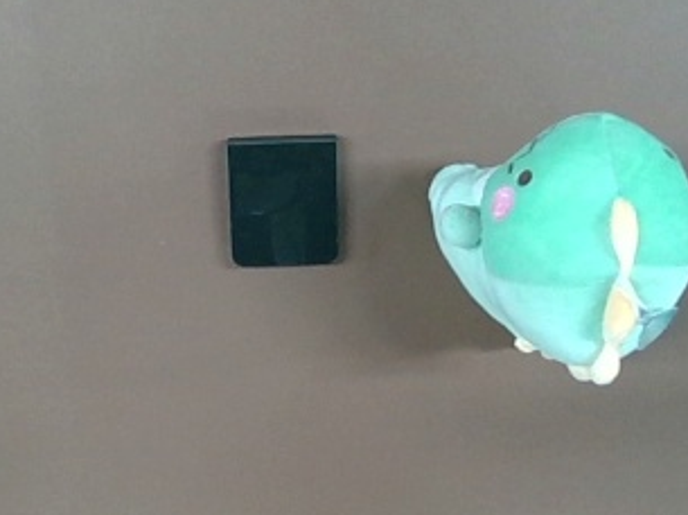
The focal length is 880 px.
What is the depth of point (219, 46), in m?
0.559
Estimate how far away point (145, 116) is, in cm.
57.3
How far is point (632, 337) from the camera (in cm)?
41.1
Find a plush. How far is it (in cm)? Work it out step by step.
Location: (571, 240)
Opposite edges: (513, 159), (665, 326)
Size in pixels = sqrt((665 - 513)^2 + (326 - 159)^2) = 226 px
Actual size ≈ 10.8 cm
Depth = focal length * actual size / size in pixels = 880 * 10.8 / 226 = 42.1 cm
